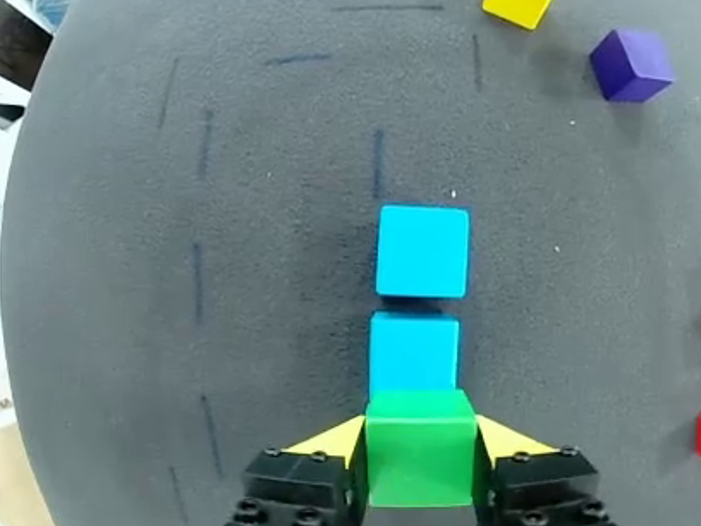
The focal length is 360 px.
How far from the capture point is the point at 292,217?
15.5cm

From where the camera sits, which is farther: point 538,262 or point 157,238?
point 157,238

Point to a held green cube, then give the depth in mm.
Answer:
(420, 470), 89 mm

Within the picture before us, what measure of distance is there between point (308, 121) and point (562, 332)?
150 millimetres

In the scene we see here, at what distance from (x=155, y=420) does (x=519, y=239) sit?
20.2 centimetres

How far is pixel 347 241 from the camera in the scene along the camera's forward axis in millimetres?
152

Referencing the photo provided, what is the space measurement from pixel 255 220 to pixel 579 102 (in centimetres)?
16.7

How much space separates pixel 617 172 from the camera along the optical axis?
5.43 inches

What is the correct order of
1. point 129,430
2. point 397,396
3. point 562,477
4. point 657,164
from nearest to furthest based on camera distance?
point 562,477 → point 397,396 → point 657,164 → point 129,430

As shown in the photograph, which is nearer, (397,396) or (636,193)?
(397,396)

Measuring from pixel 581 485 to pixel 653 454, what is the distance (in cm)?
14.5

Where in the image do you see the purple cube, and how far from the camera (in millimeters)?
[634, 66], 110 millimeters

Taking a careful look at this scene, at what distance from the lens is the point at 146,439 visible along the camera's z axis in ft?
0.528

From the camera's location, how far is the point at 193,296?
0.523ft

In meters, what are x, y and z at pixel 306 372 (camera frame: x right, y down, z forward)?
(-0.020, 0.047, 0.151)

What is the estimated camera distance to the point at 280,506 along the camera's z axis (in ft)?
0.222

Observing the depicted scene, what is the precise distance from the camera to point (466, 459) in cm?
8.7

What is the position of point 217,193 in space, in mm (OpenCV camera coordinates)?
(-63, -33, 160)

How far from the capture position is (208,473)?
0.156m
